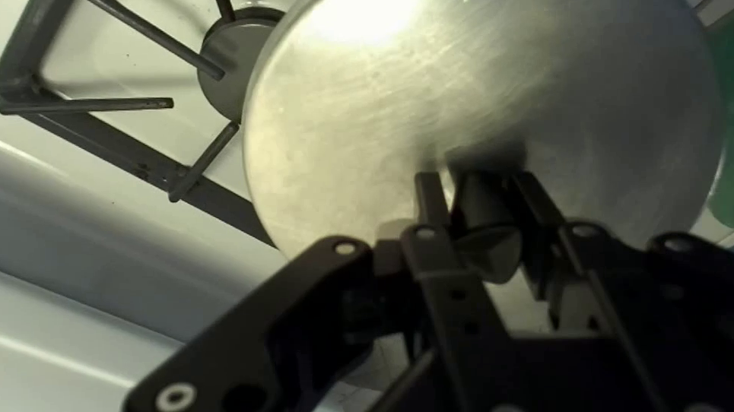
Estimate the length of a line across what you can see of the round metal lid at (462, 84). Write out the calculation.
True size ~ 12.9 cm
Opposite edges: (250, 90), (714, 77)
Size in pixels = sqrt((714 - 250)**2 + (90 - 77)**2) = 464 px
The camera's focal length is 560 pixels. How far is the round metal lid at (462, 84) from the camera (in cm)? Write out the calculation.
Distance from the camera = focal length * true size / size in pixels = 560 * 12.9 / 464 = 15.6 cm
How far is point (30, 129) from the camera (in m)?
0.374
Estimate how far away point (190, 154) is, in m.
0.409
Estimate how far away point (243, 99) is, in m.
0.365
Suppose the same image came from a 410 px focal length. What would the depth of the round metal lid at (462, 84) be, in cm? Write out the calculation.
Distance from the camera = focal length * true size / size in pixels = 410 * 12.9 / 464 = 11.4 cm
